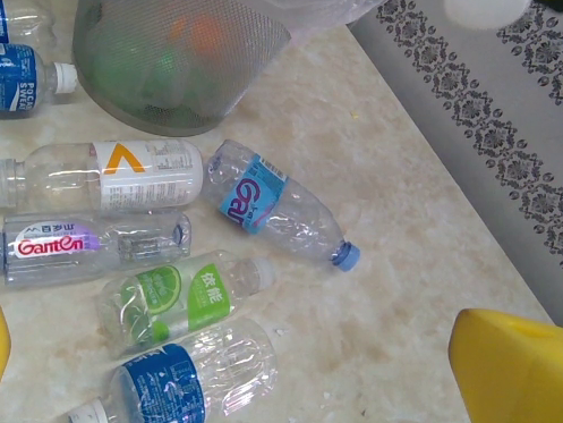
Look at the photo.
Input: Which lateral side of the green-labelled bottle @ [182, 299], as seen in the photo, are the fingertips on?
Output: Right.
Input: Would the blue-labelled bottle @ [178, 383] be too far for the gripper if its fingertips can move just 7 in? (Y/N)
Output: Y.
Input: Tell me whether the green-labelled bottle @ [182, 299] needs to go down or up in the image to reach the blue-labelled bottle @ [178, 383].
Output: Down.
